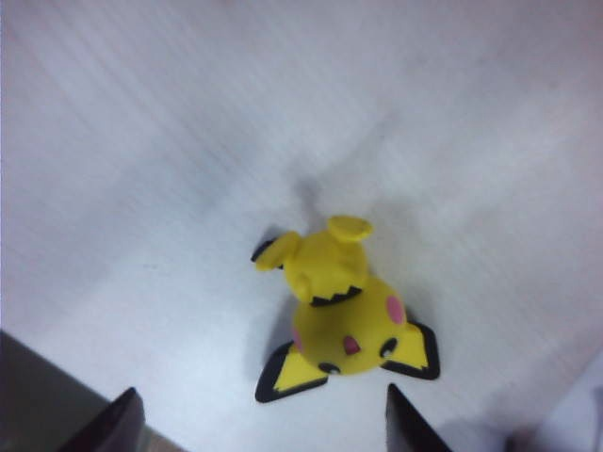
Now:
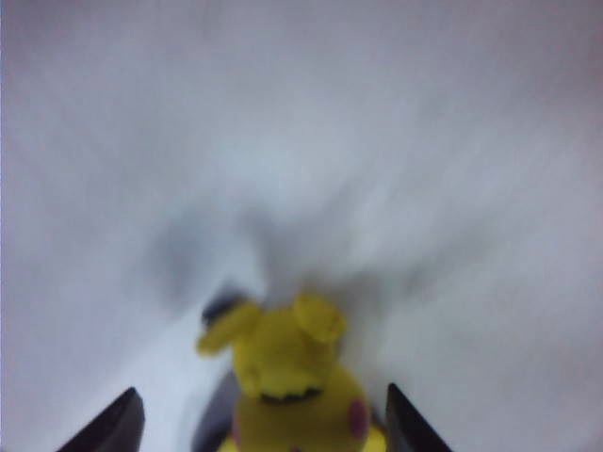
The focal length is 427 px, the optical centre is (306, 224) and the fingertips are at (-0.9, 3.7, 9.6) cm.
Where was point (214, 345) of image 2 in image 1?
[268, 264]
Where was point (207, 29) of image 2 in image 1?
out of view
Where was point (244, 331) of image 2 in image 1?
[291, 251]
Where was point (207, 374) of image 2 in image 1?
[267, 300]
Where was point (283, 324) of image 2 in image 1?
[322, 241]
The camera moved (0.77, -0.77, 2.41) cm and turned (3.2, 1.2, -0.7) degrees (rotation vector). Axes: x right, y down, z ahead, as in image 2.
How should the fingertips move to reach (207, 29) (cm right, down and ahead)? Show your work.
Match in image 1: out of view, so can't triangulate
Depth by eye: about 9.2 cm
Right of the camera = (x - centre x) * depth / focal length = (207 - 306) * 9.2 / 427 = -2.1 cm
Down from the camera = (y - centre y) * depth / focal length = (29 - 224) * 9.2 / 427 = -4.2 cm
Offset = (right, down, depth) - fingertips = (-2.1, -4.2, 9.2) - (-0.9, 3.7, 9.6) = (-1.2, -7.9, -0.4) cm
Would the fingertips close on that exact spot? no
